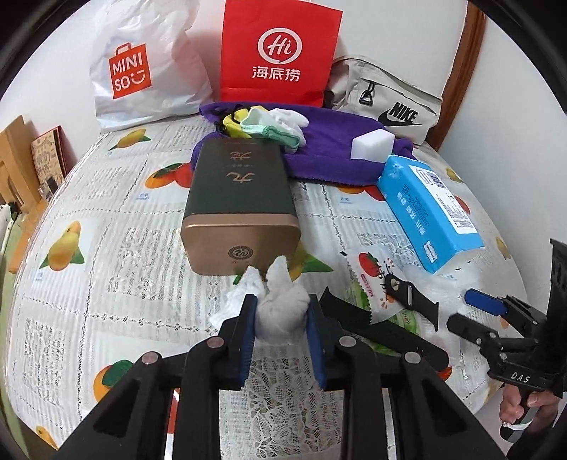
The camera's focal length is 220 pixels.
**Question:** If you stretched a string from pixel (x=179, y=154) straight to pixel (x=389, y=143), how long would it be? In inches, please. Answer in JSON.
**Answer:** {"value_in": 12.3}

**Question:** For my depth test, please say which of pixel (x=389, y=143) and pixel (x=290, y=72) is the farther object. Answer in JSON.
**Answer:** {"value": "pixel (x=290, y=72)"}

**Question:** Give the depth of pixel (x=398, y=235) relative to the camera. In inches, please. Answer in JSON.
**Answer:** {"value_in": 9.5}

**Question:** what is distance of pixel (x=301, y=346) to the camera
In inches, please. Answer in JSON.
**Answer:** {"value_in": 5.9}

**Question:** Given pixel (x=179, y=154) and pixel (x=351, y=125), return the one farther from the camera. Answer in JSON.
**Answer:** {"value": "pixel (x=351, y=125)"}

